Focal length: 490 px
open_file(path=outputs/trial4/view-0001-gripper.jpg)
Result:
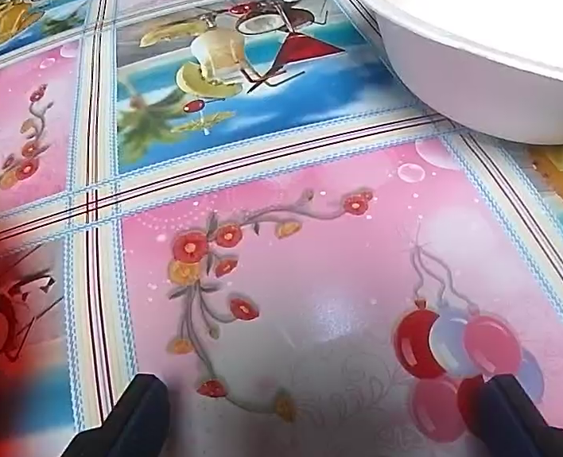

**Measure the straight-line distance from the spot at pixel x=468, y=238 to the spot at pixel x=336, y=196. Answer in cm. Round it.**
5 centimeters

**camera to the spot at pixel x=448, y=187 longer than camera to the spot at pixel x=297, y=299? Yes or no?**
yes

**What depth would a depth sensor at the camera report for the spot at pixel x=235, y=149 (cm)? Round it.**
18 centimeters

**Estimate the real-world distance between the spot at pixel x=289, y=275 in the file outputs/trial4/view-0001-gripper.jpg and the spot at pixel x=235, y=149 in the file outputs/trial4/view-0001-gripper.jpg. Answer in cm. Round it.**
6 centimeters

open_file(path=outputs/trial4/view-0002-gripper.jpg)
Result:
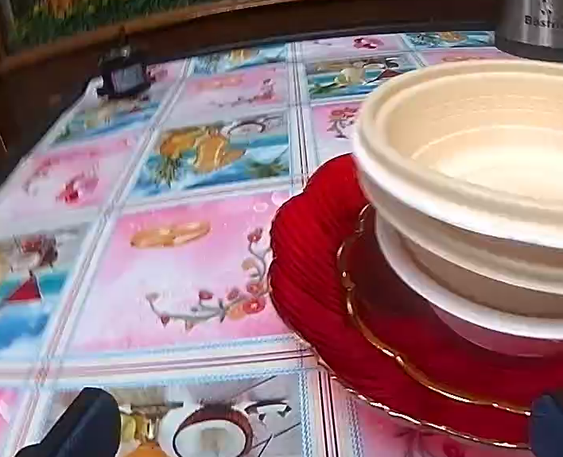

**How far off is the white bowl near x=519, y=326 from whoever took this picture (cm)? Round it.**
14 centimeters

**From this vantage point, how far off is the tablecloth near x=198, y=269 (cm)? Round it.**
28 centimeters

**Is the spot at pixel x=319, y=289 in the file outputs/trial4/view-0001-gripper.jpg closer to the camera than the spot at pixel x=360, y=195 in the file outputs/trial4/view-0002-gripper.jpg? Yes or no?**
yes

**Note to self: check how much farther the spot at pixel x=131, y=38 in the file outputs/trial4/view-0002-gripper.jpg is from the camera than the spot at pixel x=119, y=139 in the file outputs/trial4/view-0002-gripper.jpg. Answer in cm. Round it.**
78 centimeters

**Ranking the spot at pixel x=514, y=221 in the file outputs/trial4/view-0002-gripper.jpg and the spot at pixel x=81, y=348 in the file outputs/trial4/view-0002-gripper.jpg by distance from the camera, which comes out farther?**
the spot at pixel x=81, y=348 in the file outputs/trial4/view-0002-gripper.jpg

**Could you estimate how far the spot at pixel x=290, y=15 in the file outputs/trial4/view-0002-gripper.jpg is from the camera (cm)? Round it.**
123 centimeters

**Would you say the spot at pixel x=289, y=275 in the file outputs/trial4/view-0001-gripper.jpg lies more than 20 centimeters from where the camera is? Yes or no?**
no

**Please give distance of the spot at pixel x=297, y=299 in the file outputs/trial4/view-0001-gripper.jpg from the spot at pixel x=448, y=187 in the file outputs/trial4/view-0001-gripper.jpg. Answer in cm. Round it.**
7 centimeters

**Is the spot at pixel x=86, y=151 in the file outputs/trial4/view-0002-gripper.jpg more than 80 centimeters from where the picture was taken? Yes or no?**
no

